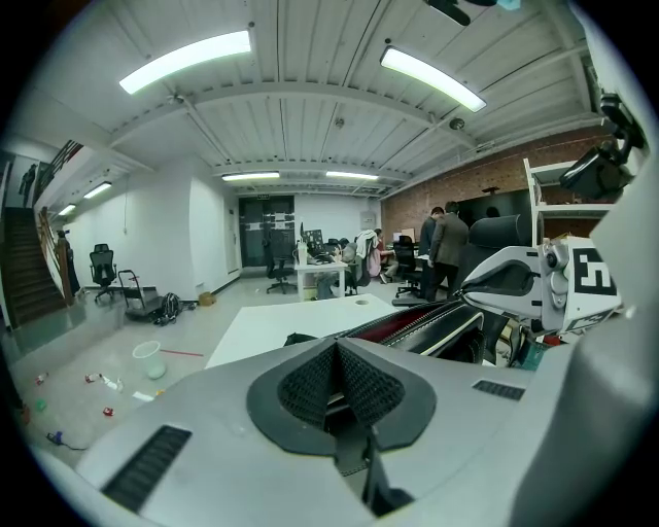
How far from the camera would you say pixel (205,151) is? 204 centimetres
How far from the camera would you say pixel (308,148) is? 260 centimetres
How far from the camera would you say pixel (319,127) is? 199 centimetres
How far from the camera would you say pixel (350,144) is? 251 centimetres
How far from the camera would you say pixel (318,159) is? 304 centimetres
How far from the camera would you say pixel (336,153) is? 285 centimetres
